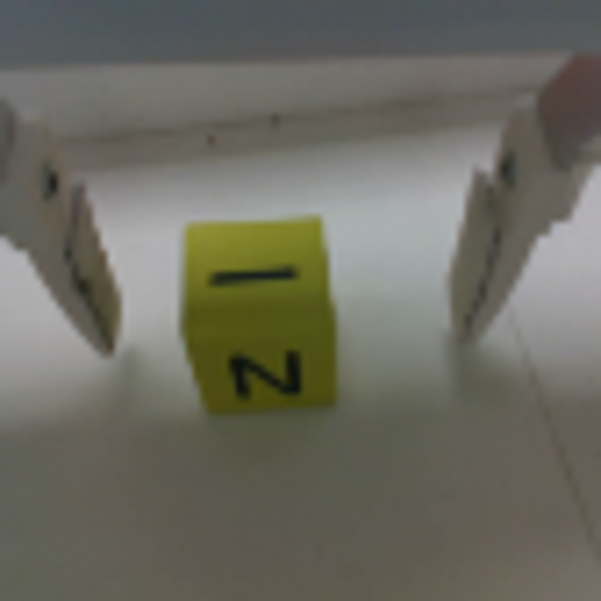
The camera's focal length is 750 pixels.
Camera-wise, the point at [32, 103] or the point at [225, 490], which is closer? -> the point at [225, 490]
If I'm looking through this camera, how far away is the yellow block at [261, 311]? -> approx. 14.9 cm
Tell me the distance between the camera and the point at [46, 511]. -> approx. 16.7 cm
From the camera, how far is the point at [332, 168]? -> approx. 22.9 cm
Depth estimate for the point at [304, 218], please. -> approx. 16.2 cm
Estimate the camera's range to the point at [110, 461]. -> approx. 17.4 cm
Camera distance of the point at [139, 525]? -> approx. 16.5 cm
